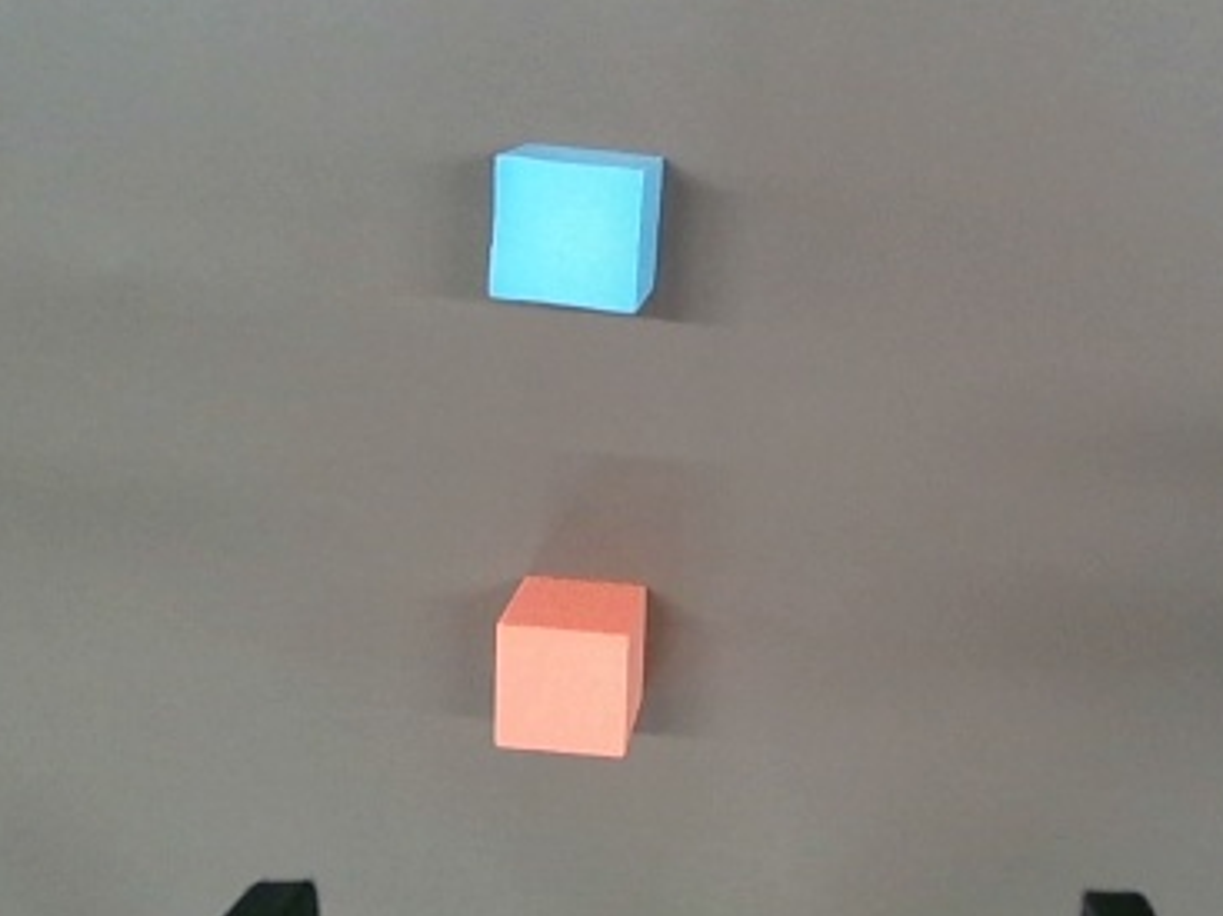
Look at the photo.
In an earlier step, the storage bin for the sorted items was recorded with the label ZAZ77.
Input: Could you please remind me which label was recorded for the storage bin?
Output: ZAZ77
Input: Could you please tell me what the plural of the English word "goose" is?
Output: Geese
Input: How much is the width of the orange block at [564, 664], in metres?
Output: Around 0.068 meters.
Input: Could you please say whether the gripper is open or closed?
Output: The gripper is open, with its two fingertips well apart.
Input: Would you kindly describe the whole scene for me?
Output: Two blocks, one light blue and one orange-pink, rest on a plain greyish-brown surface. The blue one is above the orange-pink one in the picture, and both cast soft shadows. Dark tips of the gripper are just visible at the bottom edge.
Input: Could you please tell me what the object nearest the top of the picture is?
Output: A blue block
